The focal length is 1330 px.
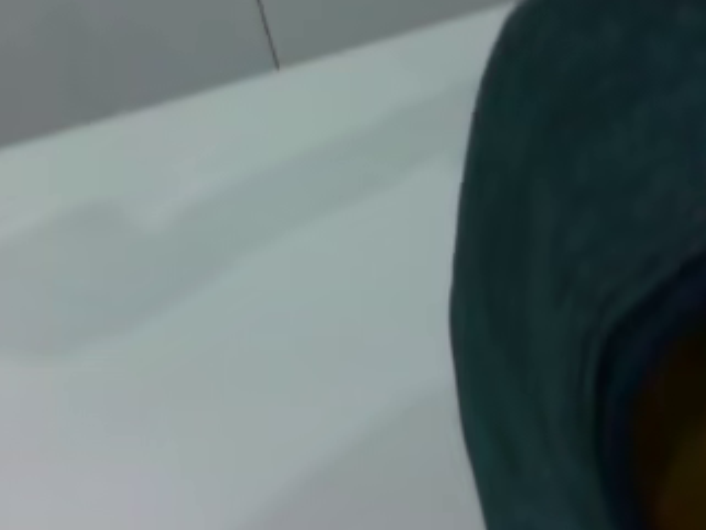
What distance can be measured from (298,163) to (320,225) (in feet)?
0.20

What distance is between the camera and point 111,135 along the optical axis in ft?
2.14

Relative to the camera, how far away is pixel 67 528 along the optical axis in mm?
397

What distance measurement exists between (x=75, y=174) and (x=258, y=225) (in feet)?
0.41

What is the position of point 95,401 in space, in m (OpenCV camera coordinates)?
(-0.088, 0.047, 0.453)

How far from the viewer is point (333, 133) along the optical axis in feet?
1.98

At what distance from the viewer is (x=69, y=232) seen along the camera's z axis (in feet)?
1.86

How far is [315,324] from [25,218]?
0.19 m

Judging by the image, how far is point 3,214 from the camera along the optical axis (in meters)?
0.59

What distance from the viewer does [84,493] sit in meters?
0.41

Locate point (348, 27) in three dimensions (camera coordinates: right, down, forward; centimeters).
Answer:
(-0.5, -27.0, 150.4)

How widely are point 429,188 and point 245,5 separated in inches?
38.68

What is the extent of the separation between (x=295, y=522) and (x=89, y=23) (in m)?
1.17

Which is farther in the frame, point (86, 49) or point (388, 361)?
point (86, 49)

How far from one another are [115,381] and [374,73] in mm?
254

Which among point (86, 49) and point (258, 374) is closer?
point (258, 374)

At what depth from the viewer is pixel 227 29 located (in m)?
1.49

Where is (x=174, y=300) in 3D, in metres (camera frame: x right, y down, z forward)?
(-0.067, 0.013, 0.500)

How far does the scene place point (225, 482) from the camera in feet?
1.32

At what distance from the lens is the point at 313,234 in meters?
0.53
